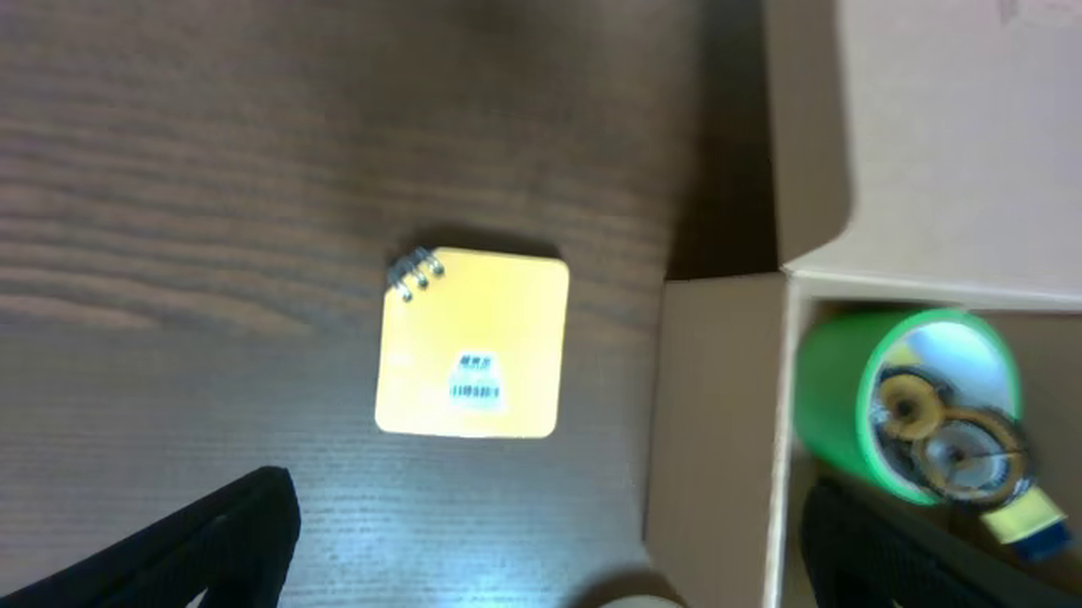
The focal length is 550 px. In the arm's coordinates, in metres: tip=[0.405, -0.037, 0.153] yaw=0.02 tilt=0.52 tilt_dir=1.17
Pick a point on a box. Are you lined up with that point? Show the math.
Box: pixel (925, 86)
Going straight down, the gripper lands at: (465, 387)
Error right in the image ≈ 0.165 m
Error up in the image ≈ 0.120 m
Image right, in the arm's axes = (cos(yaw), sin(yaw)) = (cos(0.02), sin(0.02)) = (1.000, 0.020)
Image up, in the arm's axes = (-sin(yaw), cos(yaw)) = (-0.020, 1.000)
Move = error right × image right + error up × image up = 0.165 × (1.000, 0.020) + 0.120 × (-0.020, 1.000) = (0.163, 0.123) m
Target = tip + move = (0.405, -0.037) + (0.163, 0.123) = (0.568, 0.086) m
Distance to move = √(0.163² + 0.123²) = 0.204 m
Lined up (within 0.02 m)? 0.204 ≥ 0.02, so no
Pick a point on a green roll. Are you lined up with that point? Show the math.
Green roll: pixel (937, 338)
Going straight down, the gripper lands at: (465, 387)
Error right in the image ≈ 0.219 m
Error up in the image ≈ 0.022 m
Image right, in the arm's axes = (cos(yaw), sin(yaw)) = (cos(0.02), sin(0.02)) = (1.000, 0.020)
Image up, in the arm's axes = (-sin(yaw), cos(yaw)) = (-0.020, 1.000)
Move = error right × image right + error up × image up = 0.219 × (1.000, 0.020) + 0.022 × (-0.020, 1.000) = (0.219, 0.026) m
Target = tip + move = (0.405, -0.037) + (0.219, 0.026) = (0.624, -0.011) m
Distance to move = √(0.219² + 0.026²) = 0.221 m
Lined up (within 0.02 m)? 0.221 ≥ 0.02, so no
